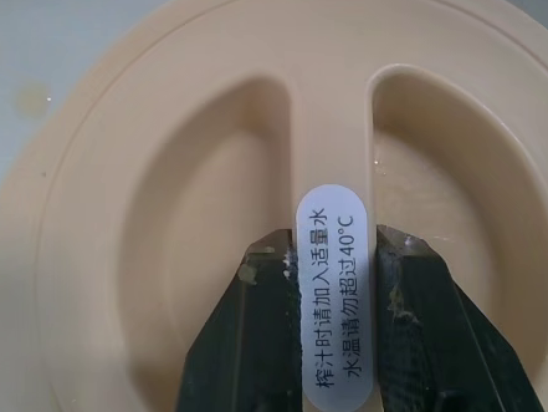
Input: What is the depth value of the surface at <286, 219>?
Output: approximately 10.7 cm
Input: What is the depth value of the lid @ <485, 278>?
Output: approximately 10.8 cm
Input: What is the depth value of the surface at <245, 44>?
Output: approximately 10.6 cm
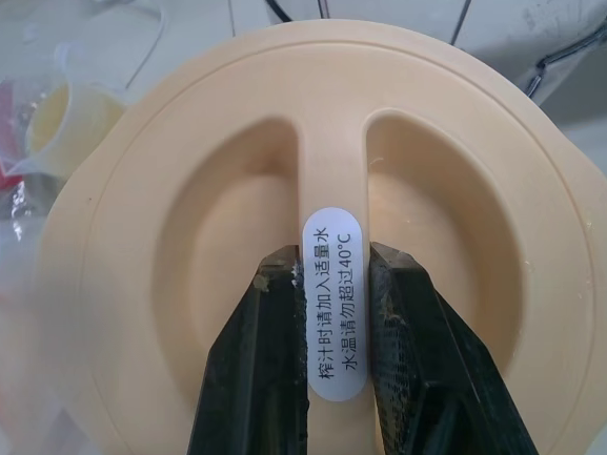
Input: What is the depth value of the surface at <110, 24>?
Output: approximately 43.5 cm
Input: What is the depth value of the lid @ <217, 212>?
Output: approximately 11.7 cm
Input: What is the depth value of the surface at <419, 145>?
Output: approximately 11.0 cm
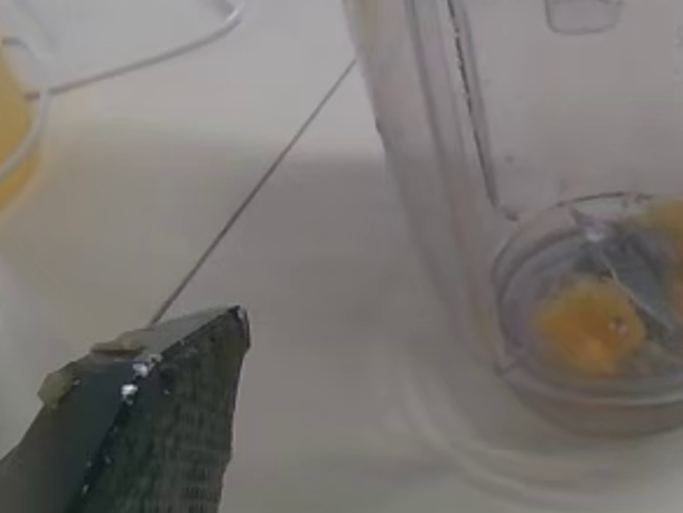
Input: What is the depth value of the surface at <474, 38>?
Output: approximately 15.5 cm
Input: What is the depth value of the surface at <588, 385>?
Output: approximately 21.3 cm
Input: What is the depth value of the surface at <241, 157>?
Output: approximately 37.5 cm
